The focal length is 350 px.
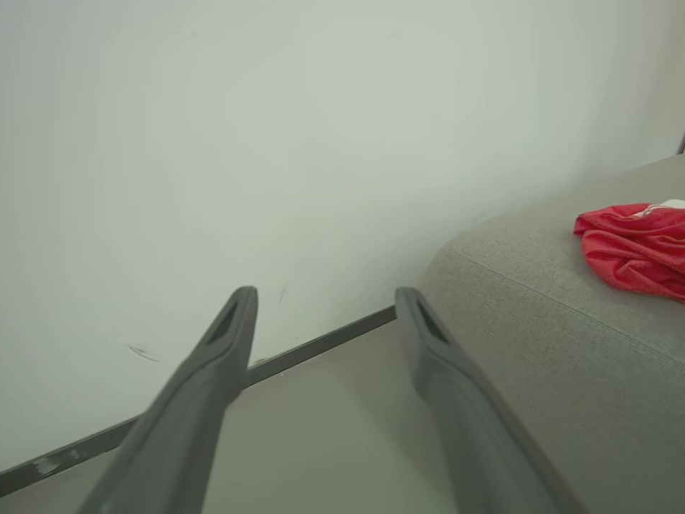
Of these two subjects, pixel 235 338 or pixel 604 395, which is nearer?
pixel 235 338

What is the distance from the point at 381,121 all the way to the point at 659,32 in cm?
111.5

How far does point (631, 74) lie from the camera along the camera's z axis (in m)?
1.08

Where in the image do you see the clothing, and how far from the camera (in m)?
(683, 257), 0.343 m

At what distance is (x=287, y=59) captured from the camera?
1.784 ft

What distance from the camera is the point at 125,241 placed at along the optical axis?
1.695ft

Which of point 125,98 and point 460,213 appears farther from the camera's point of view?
point 460,213

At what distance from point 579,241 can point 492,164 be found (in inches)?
18.97

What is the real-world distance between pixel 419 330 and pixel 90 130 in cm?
53.8

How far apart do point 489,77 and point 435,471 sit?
800 mm

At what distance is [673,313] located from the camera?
1.145 ft

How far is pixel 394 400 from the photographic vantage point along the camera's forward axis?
2.348 feet

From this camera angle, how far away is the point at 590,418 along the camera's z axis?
0.37 m

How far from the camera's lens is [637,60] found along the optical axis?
1.07 metres

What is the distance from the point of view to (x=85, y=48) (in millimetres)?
414

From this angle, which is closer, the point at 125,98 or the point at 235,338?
the point at 235,338

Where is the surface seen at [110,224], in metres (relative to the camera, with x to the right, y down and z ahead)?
(-0.342, -0.048, 0.498)

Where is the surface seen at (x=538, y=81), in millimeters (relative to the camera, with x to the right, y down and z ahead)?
(479, -429, 859)
